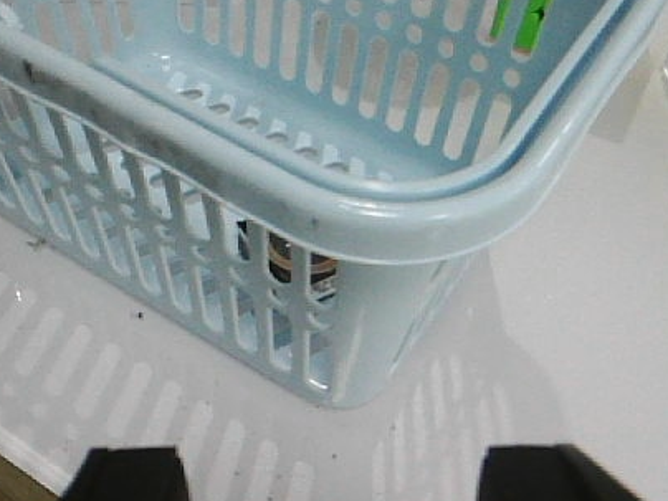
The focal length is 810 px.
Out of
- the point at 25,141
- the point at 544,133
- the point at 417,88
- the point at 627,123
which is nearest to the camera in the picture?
the point at 544,133

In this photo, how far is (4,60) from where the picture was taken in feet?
0.874

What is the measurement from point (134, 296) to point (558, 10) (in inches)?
9.76

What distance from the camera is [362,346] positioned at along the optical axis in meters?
0.328

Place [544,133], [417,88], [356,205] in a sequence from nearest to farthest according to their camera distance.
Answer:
1. [356,205]
2. [544,133]
3. [417,88]

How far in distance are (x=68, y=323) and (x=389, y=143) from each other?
0.210 m

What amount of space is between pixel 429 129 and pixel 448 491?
0.204 meters

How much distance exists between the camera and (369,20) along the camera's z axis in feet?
1.447

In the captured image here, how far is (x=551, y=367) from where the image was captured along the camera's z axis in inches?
16.55

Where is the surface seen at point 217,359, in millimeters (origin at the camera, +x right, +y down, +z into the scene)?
(-59, 55, 405)

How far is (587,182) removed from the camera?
50.7 centimetres

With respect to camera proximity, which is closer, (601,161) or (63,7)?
(63,7)

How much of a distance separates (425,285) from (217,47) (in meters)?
0.273

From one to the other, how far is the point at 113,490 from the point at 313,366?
276mm

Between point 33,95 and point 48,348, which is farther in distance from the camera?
point 48,348

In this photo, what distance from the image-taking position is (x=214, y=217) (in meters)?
0.304

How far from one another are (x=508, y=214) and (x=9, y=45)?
0.543ft

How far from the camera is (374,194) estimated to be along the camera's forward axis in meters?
0.232

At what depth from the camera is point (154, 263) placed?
0.368 m

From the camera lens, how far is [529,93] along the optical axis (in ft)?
1.354

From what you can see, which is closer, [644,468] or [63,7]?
[644,468]

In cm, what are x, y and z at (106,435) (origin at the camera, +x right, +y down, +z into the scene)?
(-10.6, 8.7, 37.6)

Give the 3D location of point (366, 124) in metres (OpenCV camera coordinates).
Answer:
(0.019, -0.074, 0.487)
